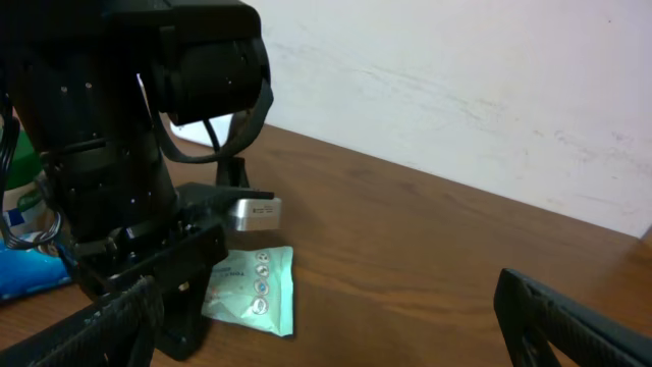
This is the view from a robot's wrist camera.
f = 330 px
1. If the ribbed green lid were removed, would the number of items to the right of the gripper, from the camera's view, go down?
No
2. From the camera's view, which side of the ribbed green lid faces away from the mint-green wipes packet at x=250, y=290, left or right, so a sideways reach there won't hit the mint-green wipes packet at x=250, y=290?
Left
